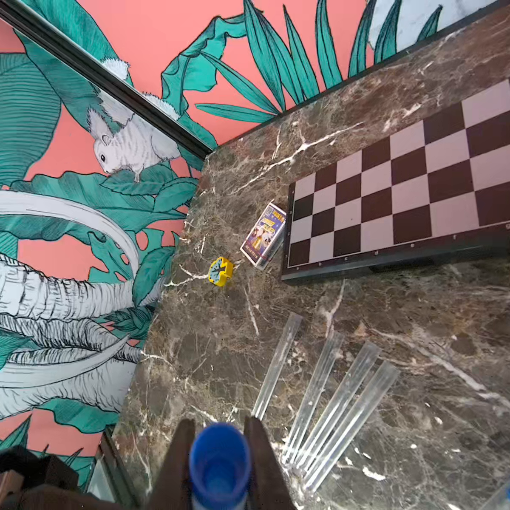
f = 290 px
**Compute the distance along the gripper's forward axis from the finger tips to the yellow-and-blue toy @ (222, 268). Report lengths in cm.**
39.9cm more.

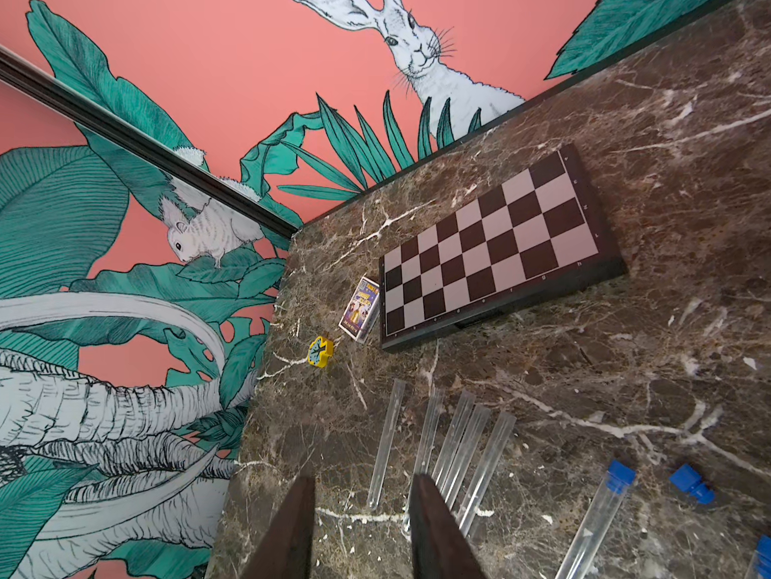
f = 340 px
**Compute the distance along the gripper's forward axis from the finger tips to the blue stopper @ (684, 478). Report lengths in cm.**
9.2cm more.

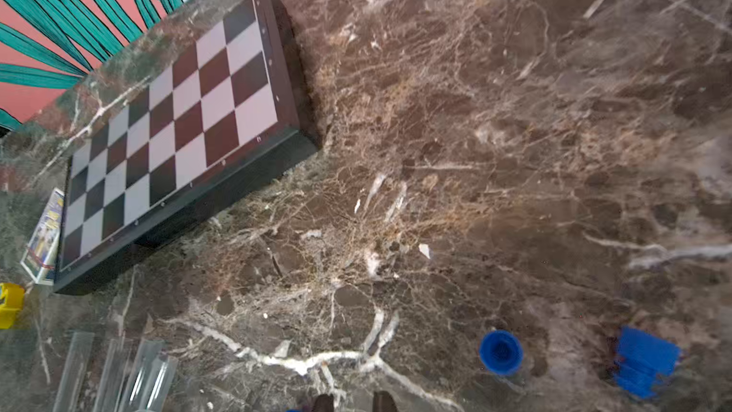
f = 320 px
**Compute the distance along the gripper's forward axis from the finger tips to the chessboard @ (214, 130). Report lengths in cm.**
17.8cm more.

